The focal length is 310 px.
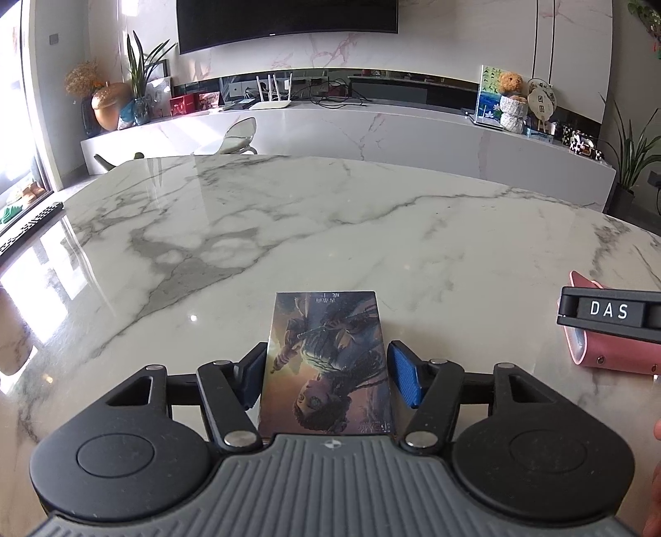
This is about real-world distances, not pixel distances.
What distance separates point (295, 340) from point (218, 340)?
6.3 centimetres

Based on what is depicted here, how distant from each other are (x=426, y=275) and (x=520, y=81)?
143.8cm

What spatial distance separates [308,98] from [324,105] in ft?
0.651

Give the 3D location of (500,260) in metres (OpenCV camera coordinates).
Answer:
(0.140, -0.013, 0.230)

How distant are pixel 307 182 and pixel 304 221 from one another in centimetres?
9.0

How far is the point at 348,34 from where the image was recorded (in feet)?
3.816

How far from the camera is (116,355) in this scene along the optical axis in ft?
0.521

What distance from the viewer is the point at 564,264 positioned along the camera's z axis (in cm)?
22.6

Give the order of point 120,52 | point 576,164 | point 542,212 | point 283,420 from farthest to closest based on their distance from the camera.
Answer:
point 120,52 → point 576,164 → point 542,212 → point 283,420

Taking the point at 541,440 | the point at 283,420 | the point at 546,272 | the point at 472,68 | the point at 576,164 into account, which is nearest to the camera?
the point at 541,440

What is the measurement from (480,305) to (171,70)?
2.119 meters

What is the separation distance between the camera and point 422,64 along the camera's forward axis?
46.65 inches

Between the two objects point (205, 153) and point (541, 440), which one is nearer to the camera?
point (541, 440)

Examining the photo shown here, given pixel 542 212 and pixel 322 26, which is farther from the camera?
pixel 322 26

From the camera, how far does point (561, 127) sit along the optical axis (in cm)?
112.7

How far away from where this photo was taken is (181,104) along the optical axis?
1470 mm

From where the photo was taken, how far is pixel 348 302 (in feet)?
0.504

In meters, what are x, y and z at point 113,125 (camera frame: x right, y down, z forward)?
(-1.458, -1.005, 1.487)

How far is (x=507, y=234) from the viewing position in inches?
10.30

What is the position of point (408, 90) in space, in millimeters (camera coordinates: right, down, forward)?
(380, -929, 1314)

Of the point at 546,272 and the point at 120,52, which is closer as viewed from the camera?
the point at 546,272

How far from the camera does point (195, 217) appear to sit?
0.288m

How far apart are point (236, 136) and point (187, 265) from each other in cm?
114.0
